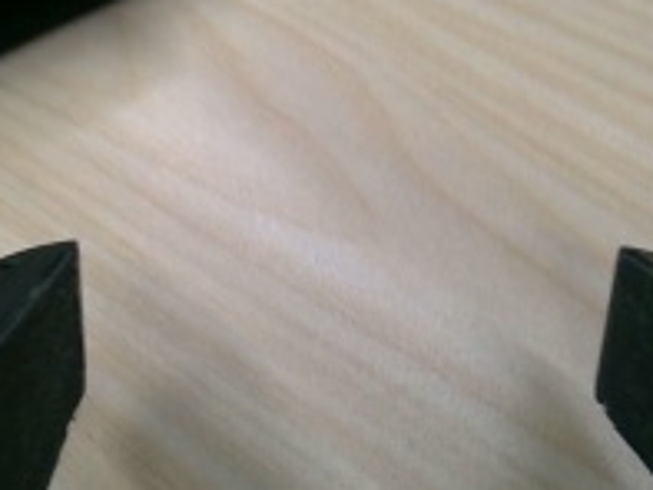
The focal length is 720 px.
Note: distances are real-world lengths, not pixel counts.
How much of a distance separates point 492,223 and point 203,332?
2.14 inches

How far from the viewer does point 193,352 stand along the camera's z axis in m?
0.119

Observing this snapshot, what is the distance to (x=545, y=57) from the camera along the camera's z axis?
148 mm

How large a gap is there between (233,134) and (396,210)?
0.034 metres

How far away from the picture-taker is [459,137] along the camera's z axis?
0.139m

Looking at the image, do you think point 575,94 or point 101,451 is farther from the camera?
point 575,94

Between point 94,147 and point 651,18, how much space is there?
0.117 metres

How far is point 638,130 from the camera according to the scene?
0.462ft

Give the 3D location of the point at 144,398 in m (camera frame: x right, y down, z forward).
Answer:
(-0.030, 0.025, 0.115)

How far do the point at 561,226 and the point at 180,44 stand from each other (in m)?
0.083

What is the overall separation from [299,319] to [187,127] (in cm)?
4.5

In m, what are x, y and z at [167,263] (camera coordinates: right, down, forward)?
(-0.028, 0.003, 0.126)

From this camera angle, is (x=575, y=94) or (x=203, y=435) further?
(x=575, y=94)

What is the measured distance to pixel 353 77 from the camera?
14.5 cm

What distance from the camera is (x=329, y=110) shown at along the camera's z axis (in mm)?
141

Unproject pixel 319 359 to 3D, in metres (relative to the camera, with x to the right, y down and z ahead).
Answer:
(-0.001, 0.019, 0.119)

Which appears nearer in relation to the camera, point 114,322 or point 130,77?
point 114,322

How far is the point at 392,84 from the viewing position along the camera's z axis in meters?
0.145

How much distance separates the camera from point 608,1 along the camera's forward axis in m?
0.155

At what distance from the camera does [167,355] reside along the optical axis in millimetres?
118

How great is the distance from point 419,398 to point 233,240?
0.042 m
